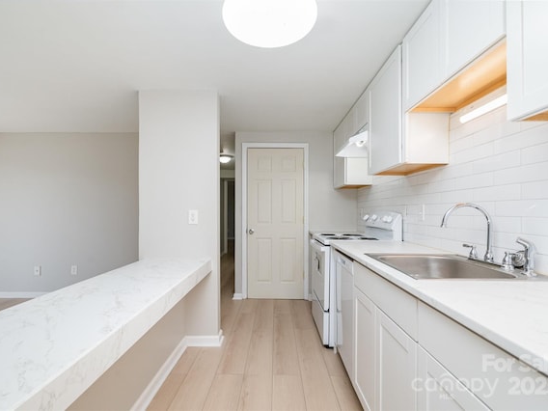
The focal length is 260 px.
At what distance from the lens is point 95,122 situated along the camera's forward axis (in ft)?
10.9

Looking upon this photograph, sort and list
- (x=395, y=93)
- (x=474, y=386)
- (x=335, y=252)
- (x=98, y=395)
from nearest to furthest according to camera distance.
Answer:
(x=474, y=386), (x=98, y=395), (x=395, y=93), (x=335, y=252)

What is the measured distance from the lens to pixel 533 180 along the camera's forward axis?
115 centimetres

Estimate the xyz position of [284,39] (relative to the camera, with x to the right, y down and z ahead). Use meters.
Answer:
(0.05, -0.76, 1.21)

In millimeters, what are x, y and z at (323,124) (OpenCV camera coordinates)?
(638, -1034, 3399)

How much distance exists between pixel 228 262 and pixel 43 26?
551 centimetres

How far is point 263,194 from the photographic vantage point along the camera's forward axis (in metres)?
3.72

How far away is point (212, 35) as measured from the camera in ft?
5.41

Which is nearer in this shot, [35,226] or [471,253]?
[471,253]

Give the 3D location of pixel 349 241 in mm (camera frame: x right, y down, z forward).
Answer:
(674, 323, 2356)

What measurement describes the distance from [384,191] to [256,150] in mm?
1798

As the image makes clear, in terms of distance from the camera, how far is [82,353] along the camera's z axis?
739 mm

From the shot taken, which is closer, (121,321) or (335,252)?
(121,321)

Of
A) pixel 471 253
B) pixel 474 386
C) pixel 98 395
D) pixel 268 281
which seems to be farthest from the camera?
pixel 268 281

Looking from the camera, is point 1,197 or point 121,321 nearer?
point 121,321

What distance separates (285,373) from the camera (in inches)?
77.3

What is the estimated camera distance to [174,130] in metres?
2.39

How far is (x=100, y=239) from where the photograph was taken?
374cm

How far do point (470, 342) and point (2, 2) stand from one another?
2533 millimetres

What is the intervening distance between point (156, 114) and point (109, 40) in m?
0.73

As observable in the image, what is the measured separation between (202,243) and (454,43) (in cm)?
217

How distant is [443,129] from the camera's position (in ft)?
5.64

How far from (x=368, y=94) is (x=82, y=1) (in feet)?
6.69
